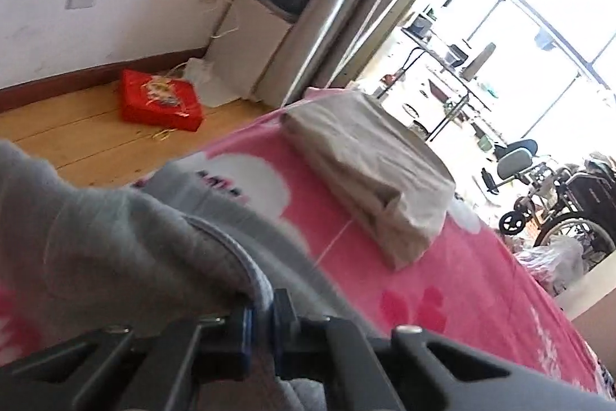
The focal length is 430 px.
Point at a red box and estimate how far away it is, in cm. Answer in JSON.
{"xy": [160, 100], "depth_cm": 120.5}
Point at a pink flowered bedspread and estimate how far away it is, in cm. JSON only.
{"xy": [453, 283], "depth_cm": 51.1}
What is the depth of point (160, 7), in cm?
115.1
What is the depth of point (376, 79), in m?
2.190
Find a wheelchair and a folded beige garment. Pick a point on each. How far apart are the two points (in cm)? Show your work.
Wheelchair: at (577, 204), depth ~ 167.7 cm
Folded beige garment: at (374, 176), depth ~ 46.0 cm
Difference in the image plane ~ 146.9 cm
Depth difference = 167.7 - 46.0 = 121.7 cm
Distance = sqrt(difference in the image plane**2 + depth difference**2) = sqrt(146.9**2 + 121.7**2) = 190.8 cm
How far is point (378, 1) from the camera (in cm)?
135.1
